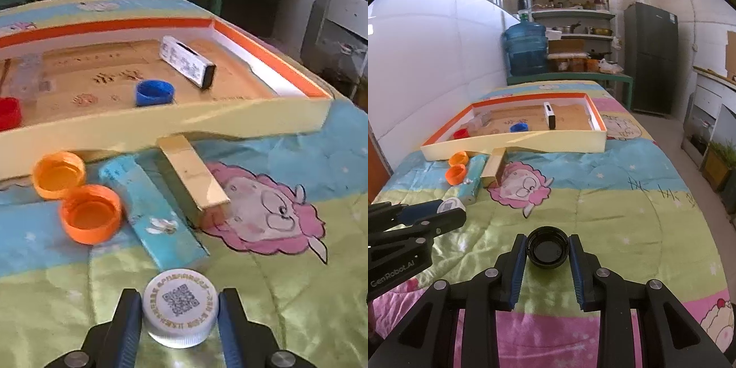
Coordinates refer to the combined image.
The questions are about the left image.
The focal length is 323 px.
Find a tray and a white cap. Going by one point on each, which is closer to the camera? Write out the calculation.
Tray: pixel (132, 122), depth ≈ 18.2 cm
White cap: pixel (181, 308), depth ≈ 11.4 cm
Depths: 11.4 < 18.2
Closer to the camera: white cap
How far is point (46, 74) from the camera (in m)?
0.270
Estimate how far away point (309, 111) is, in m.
0.228
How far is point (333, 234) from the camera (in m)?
0.172
